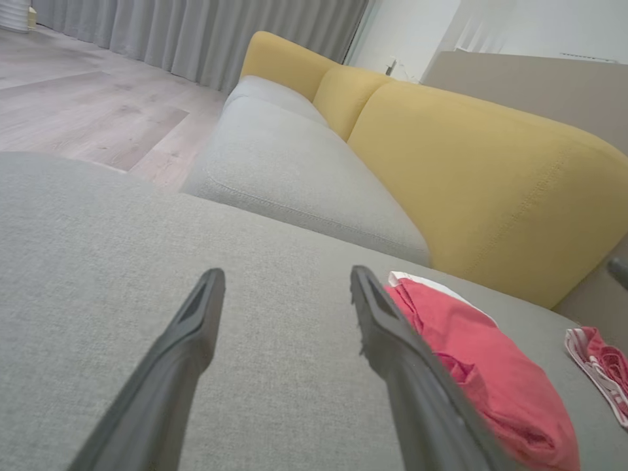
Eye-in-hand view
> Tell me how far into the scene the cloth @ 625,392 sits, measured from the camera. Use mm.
Looks like 384 millimeters.
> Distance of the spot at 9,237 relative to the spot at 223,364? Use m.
It's about 0.202 meters.
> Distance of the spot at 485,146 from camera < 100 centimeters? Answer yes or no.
yes
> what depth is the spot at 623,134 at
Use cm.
80.8 centimeters from the camera.
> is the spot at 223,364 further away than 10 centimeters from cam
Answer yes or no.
yes
